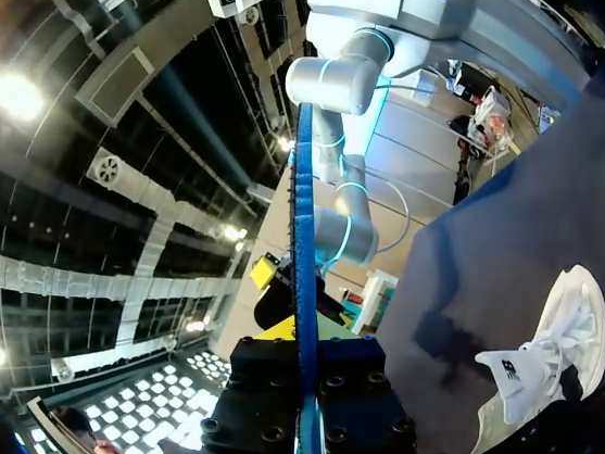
what depth is the surface at (427, 290) at
Measure in m. Round it.
around 0.6 m

Can you tell me which is farther away, the surface at (153, 389) or the blue insole at (303, 243)?
the surface at (153, 389)

Which of the surface at (211, 207) and the surface at (437, 84) is at the front, depth-wise?
the surface at (437, 84)

If I'm looking through this camera, how far away is the surface at (395, 300) (m)? Round it.
around 0.9 m

